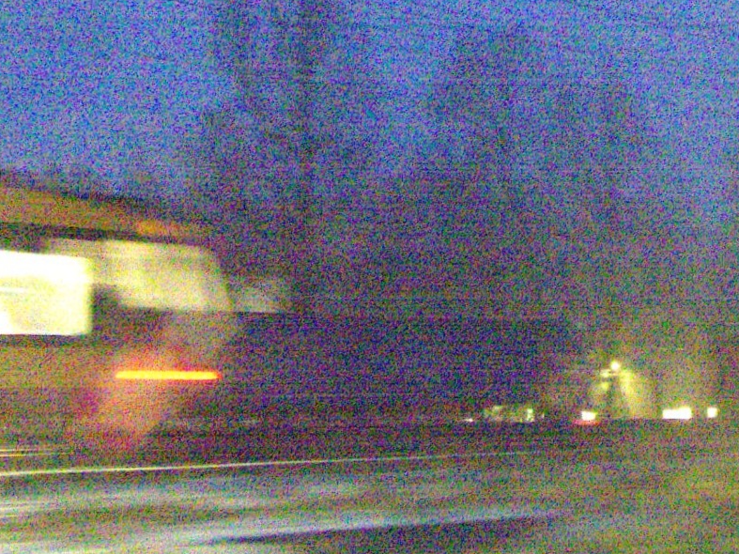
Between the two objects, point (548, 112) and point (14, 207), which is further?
point (14, 207)

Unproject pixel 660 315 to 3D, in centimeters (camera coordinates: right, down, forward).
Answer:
(1812, 220, 5572)

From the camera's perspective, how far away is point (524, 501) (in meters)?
8.51

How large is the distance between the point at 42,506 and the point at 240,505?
5.04 feet

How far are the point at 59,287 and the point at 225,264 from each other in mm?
3458

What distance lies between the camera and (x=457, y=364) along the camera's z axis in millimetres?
31951

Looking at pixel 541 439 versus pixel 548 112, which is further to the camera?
pixel 541 439

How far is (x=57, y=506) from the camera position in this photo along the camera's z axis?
8.01 metres

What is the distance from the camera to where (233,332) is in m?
14.4

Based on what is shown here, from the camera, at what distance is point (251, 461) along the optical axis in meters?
9.65

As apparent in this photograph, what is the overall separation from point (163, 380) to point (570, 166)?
33.2m

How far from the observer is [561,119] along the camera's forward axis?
4.47ft

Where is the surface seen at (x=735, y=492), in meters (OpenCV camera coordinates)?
(3.55, 2.01, 8.44)

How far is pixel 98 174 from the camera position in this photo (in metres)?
13.8

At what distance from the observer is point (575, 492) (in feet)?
28.5

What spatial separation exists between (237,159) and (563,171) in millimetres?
15061

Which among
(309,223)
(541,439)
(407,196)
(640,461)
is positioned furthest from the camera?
(407,196)

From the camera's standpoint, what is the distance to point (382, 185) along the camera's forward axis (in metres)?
41.0

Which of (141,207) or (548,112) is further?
(141,207)

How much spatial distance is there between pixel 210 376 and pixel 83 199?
289 cm

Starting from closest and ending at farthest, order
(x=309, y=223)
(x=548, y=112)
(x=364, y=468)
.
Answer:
(x=548, y=112)
(x=364, y=468)
(x=309, y=223)

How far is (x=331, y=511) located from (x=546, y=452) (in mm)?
3626

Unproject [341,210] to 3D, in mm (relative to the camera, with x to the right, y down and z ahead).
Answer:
(-1130, -2857, 43295)
